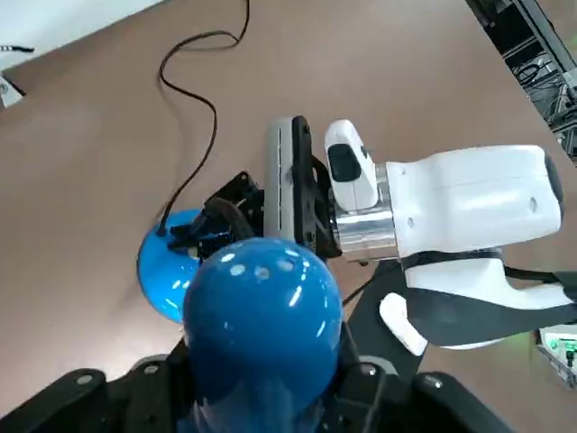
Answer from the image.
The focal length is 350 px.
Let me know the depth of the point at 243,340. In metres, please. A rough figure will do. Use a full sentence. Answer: Measured from the camera, the point at 243,340 is 0.10 m away.
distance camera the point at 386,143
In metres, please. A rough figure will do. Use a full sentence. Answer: The point at 386,143 sits 0.68 m from the camera.
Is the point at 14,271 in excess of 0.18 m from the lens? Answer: Yes
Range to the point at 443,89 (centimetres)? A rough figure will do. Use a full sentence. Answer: The depth of the point at 443,89 is 85 cm.
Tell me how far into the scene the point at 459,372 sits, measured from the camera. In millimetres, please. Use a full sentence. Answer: In camera coordinates, the point at 459,372 has a depth of 627 mm.
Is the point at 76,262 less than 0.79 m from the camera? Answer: Yes
